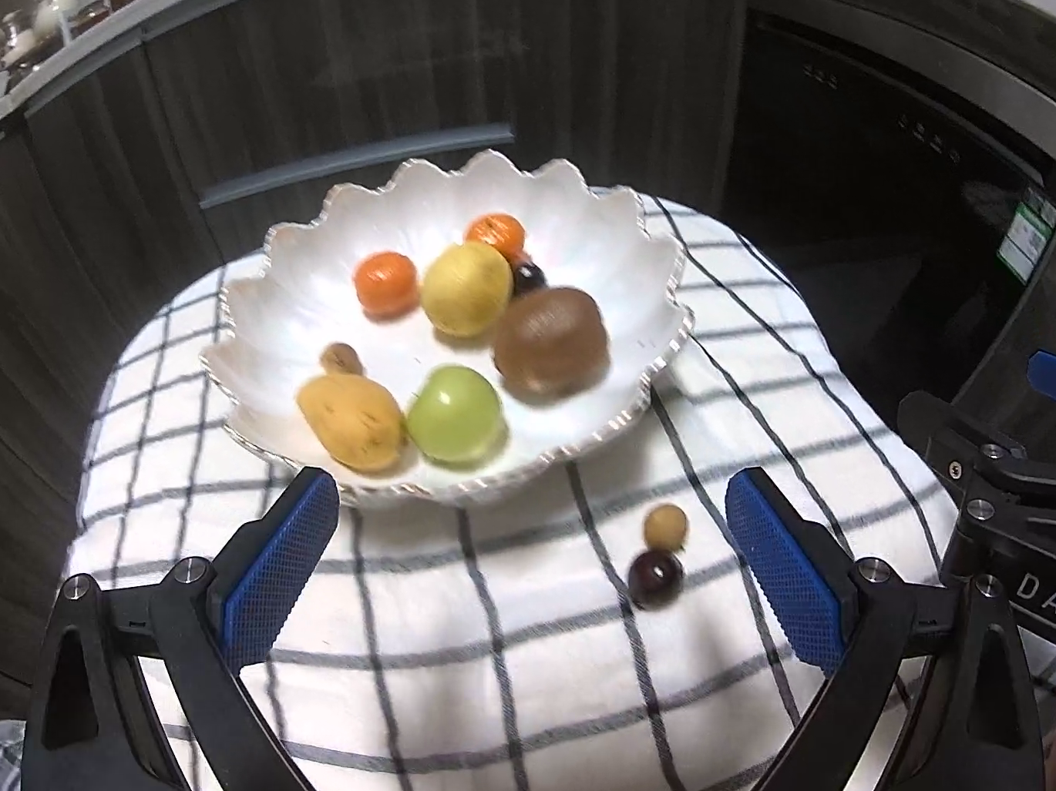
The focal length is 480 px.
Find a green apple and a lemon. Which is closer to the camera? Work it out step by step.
Green apple: at (454, 419), depth: about 21.9 cm
Lemon: at (467, 283), depth: about 27.3 cm
Depths: 21.9 < 27.3
Answer: green apple
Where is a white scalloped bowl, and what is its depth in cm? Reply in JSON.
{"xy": [591, 242], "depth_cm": 33.0}
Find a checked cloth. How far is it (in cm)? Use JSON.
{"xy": [459, 662], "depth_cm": 17.4}
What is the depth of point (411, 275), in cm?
31.6
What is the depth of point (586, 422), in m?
0.243
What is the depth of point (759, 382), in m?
0.277
